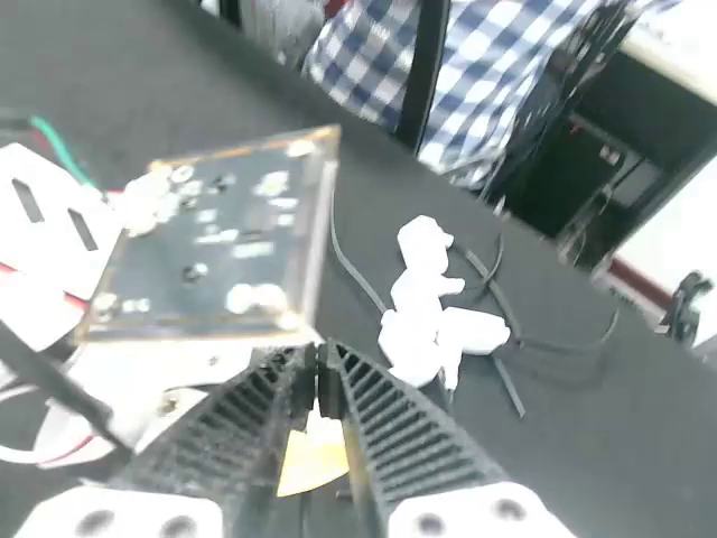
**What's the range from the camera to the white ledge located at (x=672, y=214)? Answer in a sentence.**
The estimated depth of the white ledge located at (x=672, y=214) from the camera is 1.352 meters.

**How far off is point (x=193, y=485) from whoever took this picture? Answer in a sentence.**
Point (x=193, y=485) is at a depth of 0.077 meters.

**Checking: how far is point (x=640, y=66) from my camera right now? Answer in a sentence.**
From the lens, point (x=640, y=66) is about 1.130 meters away.

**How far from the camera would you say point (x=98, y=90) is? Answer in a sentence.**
The scene depth at point (x=98, y=90) is 0.462 meters.

